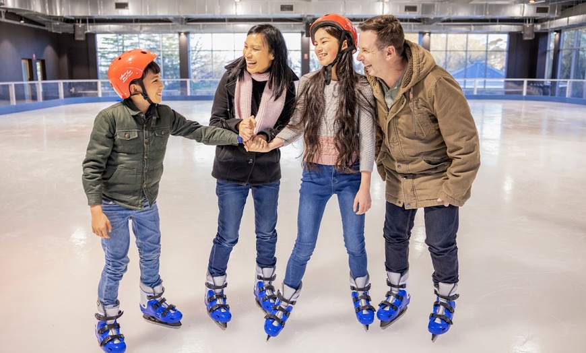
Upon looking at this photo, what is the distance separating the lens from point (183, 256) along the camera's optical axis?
10.0ft

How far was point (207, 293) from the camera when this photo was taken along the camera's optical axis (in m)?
2.27

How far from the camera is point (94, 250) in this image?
10.4ft

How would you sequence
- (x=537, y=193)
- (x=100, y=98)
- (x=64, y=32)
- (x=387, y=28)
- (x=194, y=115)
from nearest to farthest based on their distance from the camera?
(x=387, y=28) → (x=537, y=193) → (x=194, y=115) → (x=100, y=98) → (x=64, y=32)

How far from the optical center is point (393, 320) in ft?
7.23

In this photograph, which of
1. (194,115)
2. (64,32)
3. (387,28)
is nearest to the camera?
(387,28)

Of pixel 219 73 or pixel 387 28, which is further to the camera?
pixel 219 73

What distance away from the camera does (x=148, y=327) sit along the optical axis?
7.20ft

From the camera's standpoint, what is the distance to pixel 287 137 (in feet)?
6.66

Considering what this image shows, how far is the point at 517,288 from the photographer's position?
2615 millimetres

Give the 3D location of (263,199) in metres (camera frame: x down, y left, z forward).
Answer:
(0.10, 0.12, 2.18)

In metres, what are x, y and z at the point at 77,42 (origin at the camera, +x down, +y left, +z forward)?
(-5.89, 9.48, 22.61)

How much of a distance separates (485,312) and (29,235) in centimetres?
289

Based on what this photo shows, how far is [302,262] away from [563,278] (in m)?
1.57

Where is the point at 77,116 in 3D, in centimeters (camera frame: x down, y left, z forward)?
(-144, 514, 1222)

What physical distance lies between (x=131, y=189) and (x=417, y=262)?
1756 millimetres

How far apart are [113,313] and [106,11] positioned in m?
17.4

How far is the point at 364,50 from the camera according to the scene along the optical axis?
1867 millimetres

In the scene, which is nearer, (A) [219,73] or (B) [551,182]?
(B) [551,182]

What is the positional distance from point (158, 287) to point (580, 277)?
2.20 metres

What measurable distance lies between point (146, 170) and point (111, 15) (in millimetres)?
17189

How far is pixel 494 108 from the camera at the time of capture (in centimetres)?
1445

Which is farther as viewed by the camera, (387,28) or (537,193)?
(537,193)
